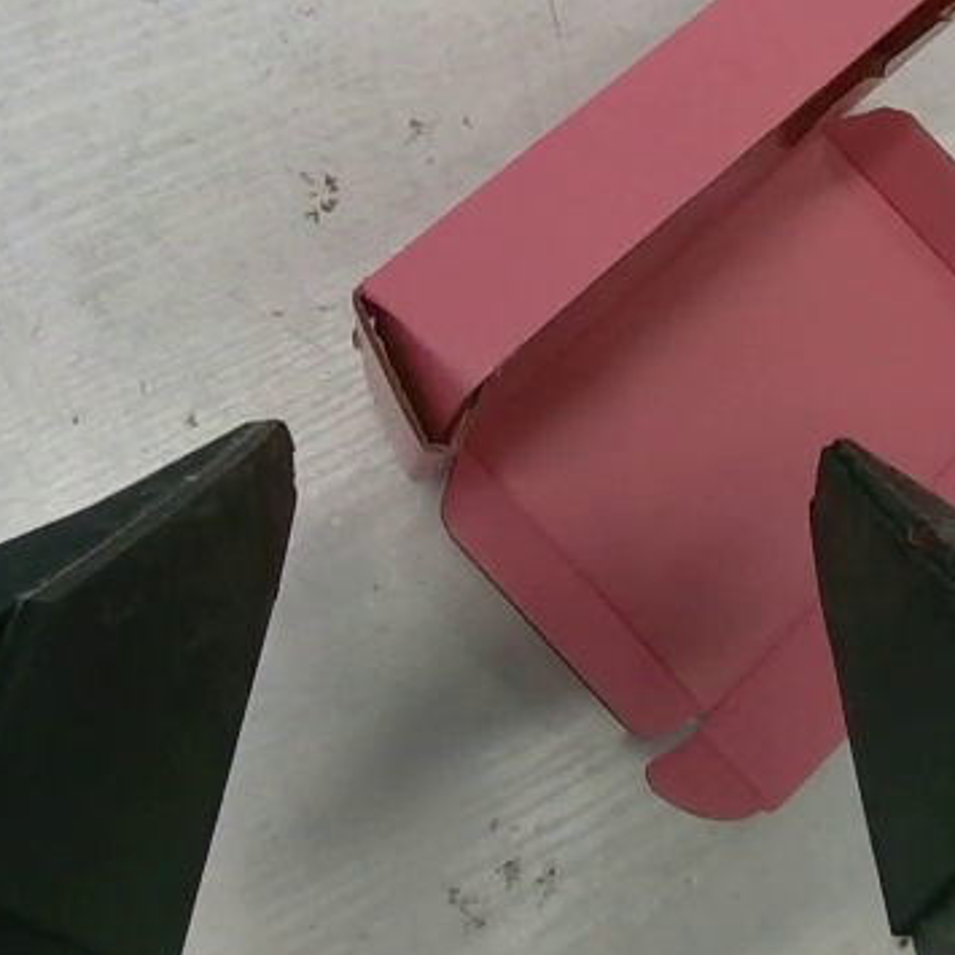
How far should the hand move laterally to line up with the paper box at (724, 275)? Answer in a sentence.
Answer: To line the gripper up with the paper box at (724, 275), it needs to move 36 mm to the right.
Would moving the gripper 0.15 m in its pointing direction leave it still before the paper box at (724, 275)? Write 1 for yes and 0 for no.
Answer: 0
